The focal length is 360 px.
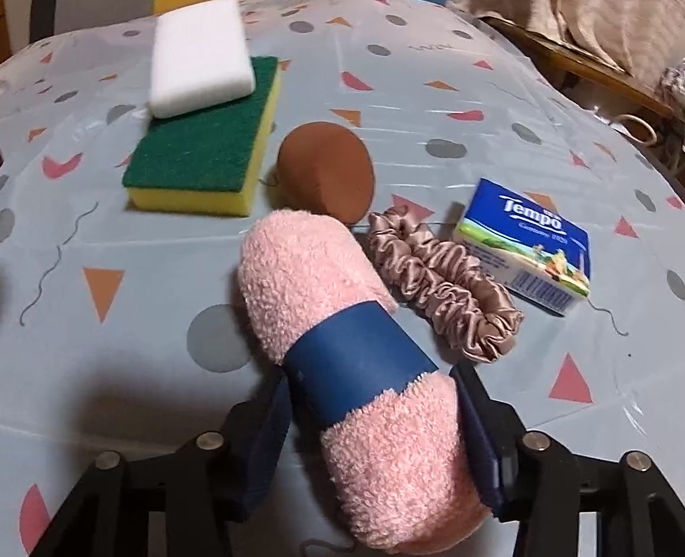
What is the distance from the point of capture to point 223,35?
0.169 meters

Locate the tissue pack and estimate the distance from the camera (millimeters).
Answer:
(527, 242), 156 millimeters

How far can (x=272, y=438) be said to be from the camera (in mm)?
90

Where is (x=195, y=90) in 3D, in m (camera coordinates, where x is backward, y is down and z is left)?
(-0.161, -0.097, 0.079)

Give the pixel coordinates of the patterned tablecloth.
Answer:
[639, 377]

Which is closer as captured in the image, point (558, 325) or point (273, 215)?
point (273, 215)

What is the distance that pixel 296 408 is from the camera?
0.122 meters

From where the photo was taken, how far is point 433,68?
348 mm

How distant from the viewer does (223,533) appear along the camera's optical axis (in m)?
0.054

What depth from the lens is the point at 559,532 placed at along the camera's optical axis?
0.044 m

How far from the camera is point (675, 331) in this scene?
160 mm

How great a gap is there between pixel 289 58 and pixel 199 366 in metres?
0.320

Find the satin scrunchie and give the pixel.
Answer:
[445,283]

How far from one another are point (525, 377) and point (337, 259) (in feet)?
0.309

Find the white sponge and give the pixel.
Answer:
(200, 53)

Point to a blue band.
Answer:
[350, 354]

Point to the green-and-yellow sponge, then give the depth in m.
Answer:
[203, 147], 0.168 m

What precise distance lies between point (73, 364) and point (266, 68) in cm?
18.9

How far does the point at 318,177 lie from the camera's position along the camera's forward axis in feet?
0.520

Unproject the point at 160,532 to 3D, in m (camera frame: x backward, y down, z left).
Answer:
(-0.086, 0.083, 0.062)

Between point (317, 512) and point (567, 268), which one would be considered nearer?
point (317, 512)

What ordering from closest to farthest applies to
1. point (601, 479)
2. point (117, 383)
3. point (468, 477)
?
point (601, 479) → point (468, 477) → point (117, 383)

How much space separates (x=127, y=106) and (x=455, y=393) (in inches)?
13.09
